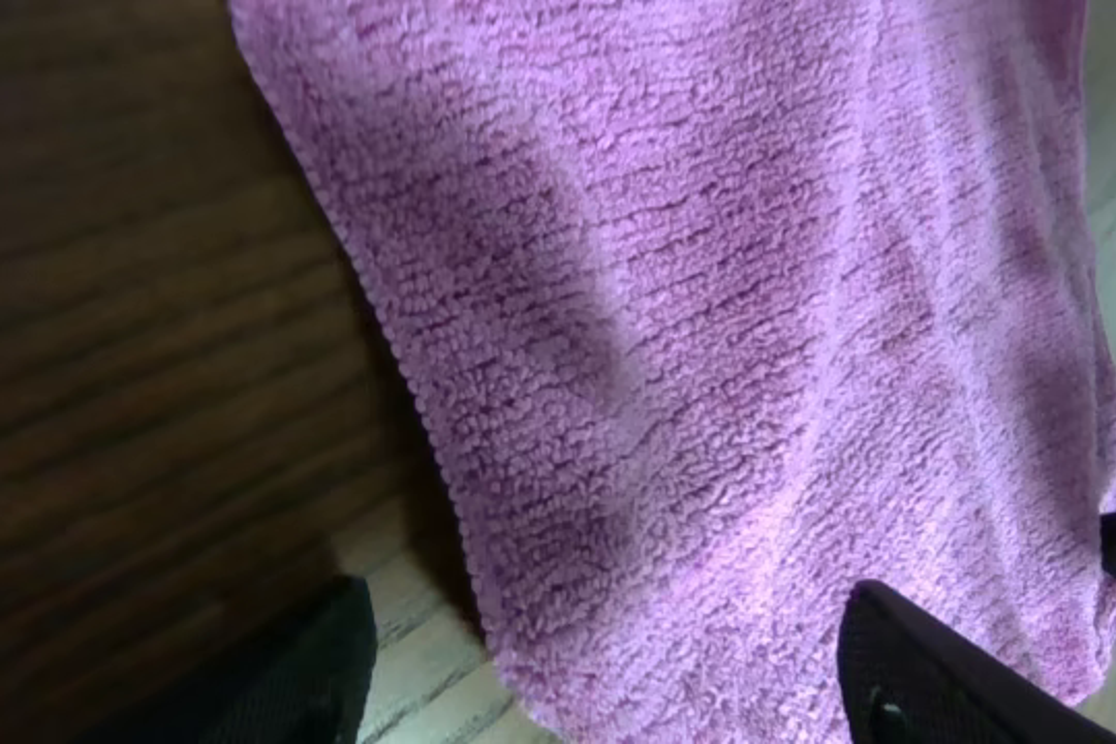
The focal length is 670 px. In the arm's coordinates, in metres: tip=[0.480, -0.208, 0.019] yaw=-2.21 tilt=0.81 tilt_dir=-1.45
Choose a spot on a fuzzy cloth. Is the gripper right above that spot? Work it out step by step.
Fuzzy cloth: pixel (703, 209)
Going straight down, the gripper lands at: (530, 585)
Error right in the image ≈ 0.039 m
Error up in the image ≈ 0.069 m
Image right, in the arm's axes = (cos(yaw), sin(yaw)) = (cos(-2.21), sin(-2.21)) = (-0.597, -0.803)
Image up, in the arm's axes = (-sin(yaw), cos(yaw)) = (0.803, -0.597)
Move = error right × image right + error up × image up = 0.039 × (-0.597, -0.803) + 0.069 × (0.803, -0.597) = (0.032, -0.073) m
Goal = tip + move = (0.480, -0.208) + (0.032, -0.073) = (0.512, -0.281) m
Length of the move = √(0.032² + (-0.073)²) = 0.080 m
Lined up (within 0.02 m)? 0.080 ≥ 0.02, so no
